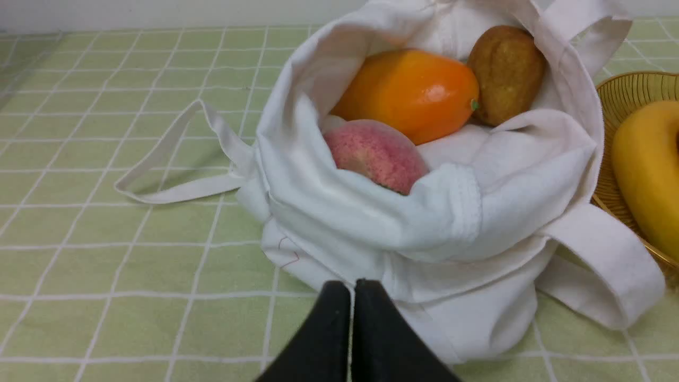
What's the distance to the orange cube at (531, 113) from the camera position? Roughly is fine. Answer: No orange cube in view, so I can't say.
At which pixel can you see a brown fruit, and how far away, in cm? Answer: (506, 71), 30 centimeters
At what distance from the camera does the orange fruit at (408, 93) appear? Roughly is fine. Answer: Approx. 30 centimeters.
What's the camera depth reading for the bag at (372, 233)? Roughly is fine. Answer: Approx. 20 centimeters.
Distance between pixel (44, 64) and pixel (438, 229) please
Roughly is fine. Answer: Approx. 49 centimeters.
